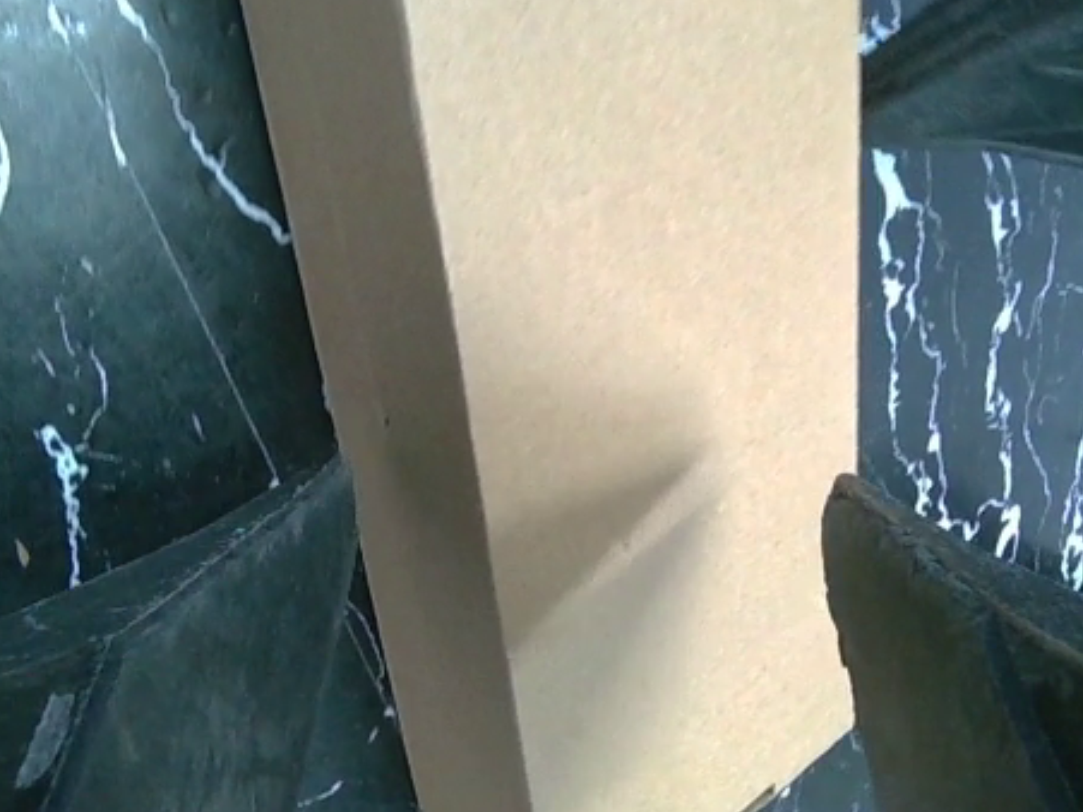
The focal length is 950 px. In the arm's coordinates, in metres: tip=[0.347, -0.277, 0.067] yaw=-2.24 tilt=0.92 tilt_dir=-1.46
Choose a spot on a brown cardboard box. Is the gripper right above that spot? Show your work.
Brown cardboard box: pixel (560, 104)
Spot straight below the gripper: (583, 495)
Offset right in the image ≈ -0.007 m
Offset up in the image ≈ 0.060 m
Image right, in the arm's axes = (cos(yaw), sin(yaw)) = (cos(-2.24), sin(-2.24)) = (-0.620, -0.784)
Image up, in the arm's axes = (-sin(yaw), cos(yaw)) = (0.784, -0.620)
Move = offset right · image right + offset up · image up = -0.007 · (-0.620, -0.784) + 0.060 · (0.784, -0.620) = (0.051, -0.032) m
Goal = tip + move = (0.347, -0.277) + (0.051, -0.032) = (0.398, -0.309) m
Length of the move = √(0.051² + (-0.032)²) = 0.060 m
Lined up (within 0.02 m)? 0.060 ≥ 0.02, so no
